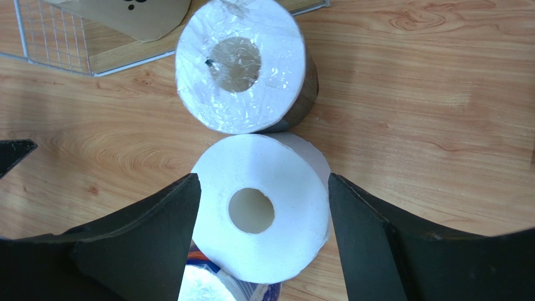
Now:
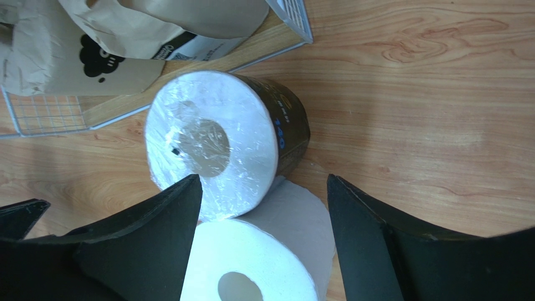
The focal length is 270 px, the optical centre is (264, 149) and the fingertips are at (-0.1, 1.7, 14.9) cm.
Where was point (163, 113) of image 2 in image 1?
[201, 26]
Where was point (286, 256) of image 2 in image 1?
[303, 168]
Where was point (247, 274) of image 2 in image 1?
[261, 189]
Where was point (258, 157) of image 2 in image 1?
[289, 70]
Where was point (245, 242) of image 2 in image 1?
[263, 156]
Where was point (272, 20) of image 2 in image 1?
out of view
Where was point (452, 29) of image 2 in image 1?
[450, 4]
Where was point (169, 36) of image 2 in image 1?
out of view
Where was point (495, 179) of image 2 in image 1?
[477, 136]
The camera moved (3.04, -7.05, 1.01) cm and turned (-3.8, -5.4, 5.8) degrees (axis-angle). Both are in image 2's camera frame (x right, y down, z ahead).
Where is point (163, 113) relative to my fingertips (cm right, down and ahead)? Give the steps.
Same point in image 1: (201, 26)
Lens distortion: small
With the camera's turn undone = (201, 26) rotated by (3.8, 5.4, -5.8) degrees = (213, 12)
Shift in y = 12 - 113 = -101 px
Pixels from centre = 12 - 149 = -137 px
Depth = (focal length · move down - pixels from centre · move ahead) / shift = (270 · (-7.05) - (-137) · 1.01) / (-101) = (-1903.5 - (-138.37)) / (-101) = -1765.13 / (-101) = 17.5 cm
Right of the camera = (x - centre x) · depth / focal length = (163 - 264) · 17.5 / 270 = -6.5 cm
Down from the camera = (y - centre y) · depth / focal length = (113 - 149) · 17.5 / 270 = -2.3 cm
Offset = (right, down, depth) - fingertips = (-6.5, -2.3, 17.5) - (-0.1, 1.7, 14.9) = (-6.4, -4.0, 2.6) cm
Between the fingers? no
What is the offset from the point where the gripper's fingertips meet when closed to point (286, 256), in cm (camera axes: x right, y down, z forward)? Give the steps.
Same point in image 1: (303, 168)
Lens distortion: small
With the camera's turn undone = (303, 168) rotated by (3.8, 5.4, -5.8) degrees = (330, 145)
Shift in y = 145 - 256 = -111 px
Pixels from centre = 145 - 149 = -4 px
Depth = (focal length · move down - pixels from centre · move ahead) / shift = (270 · (-7.05) - (-4) · 1.01) / (-111) = (-1903.5 - (-4.04)) / (-111) = -1899.46 / (-111) = 17.1 cm
Right of the camera = (x - centre x) · depth / focal length = (286 - 264) · 17.1 / 270 = 1.4 cm
Down from the camera = (y - centre y) · depth / focal length = (256 - 149) · 17.1 / 270 = 6.8 cm
Offset = (right, down, depth) - fingertips = (1.4, 6.8, 17.1) - (-0.1, 1.7, 14.9) = (1.5, 5.1, 2.2) cm
Between the fingers? no
